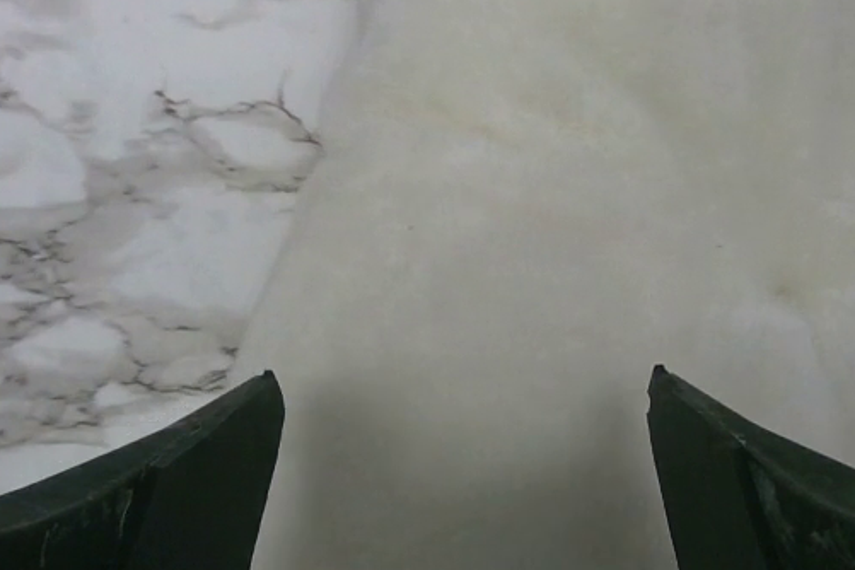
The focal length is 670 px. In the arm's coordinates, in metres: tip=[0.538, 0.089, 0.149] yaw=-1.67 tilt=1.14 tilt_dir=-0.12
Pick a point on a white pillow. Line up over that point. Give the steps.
White pillow: pixel (703, 132)
Where the gripper would land: (463, 397)
Error right in the image: about 0.074 m
Error up in the image: about 0.084 m
Image right, in the arm's axes = (cos(yaw), sin(yaw)) = (cos(-1.67), sin(-1.67)) = (-0.099, -0.995)
Image up, in the arm's axes = (-sin(yaw), cos(yaw)) = (0.995, -0.099)
Move = error right * image right + error up * image up = 0.074 * (-0.099, -0.995) + 0.084 * (0.995, -0.099) = (0.076, -0.082) m
New position = tip + move = (0.538, 0.089) + (0.076, -0.082) = (0.614, 0.007) m
Distance to move = sqrt(0.076^2 + (-0.082)^2) = 0.112 m
Lined up before the move (within 0.02 m)? 0.112 >= 0.02, so no
